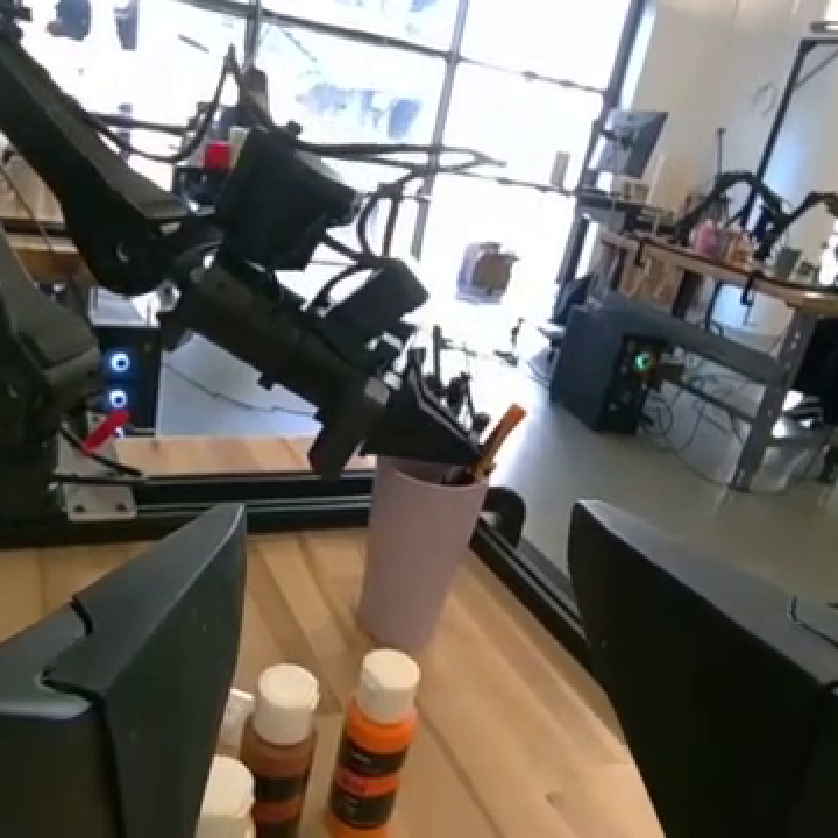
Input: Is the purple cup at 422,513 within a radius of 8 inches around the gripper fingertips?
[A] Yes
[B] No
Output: B
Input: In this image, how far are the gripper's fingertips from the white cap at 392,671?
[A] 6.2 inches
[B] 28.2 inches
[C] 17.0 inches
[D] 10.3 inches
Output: D
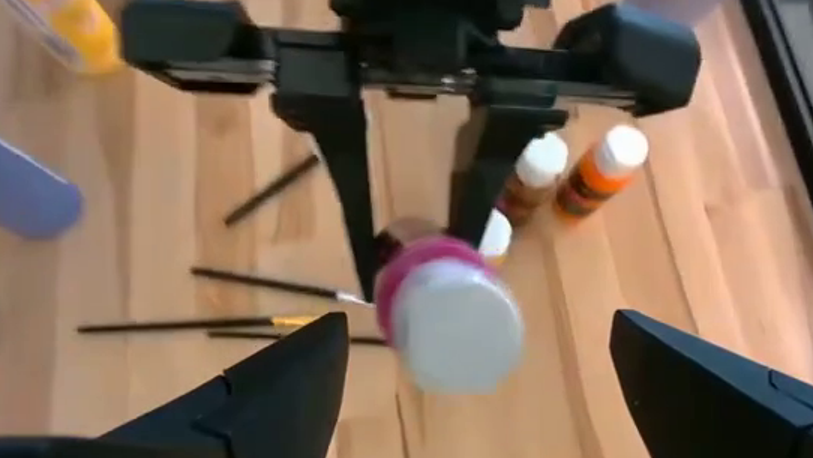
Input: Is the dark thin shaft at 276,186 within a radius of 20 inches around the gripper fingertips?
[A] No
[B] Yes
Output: B
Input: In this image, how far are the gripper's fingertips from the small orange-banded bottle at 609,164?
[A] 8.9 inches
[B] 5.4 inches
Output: A
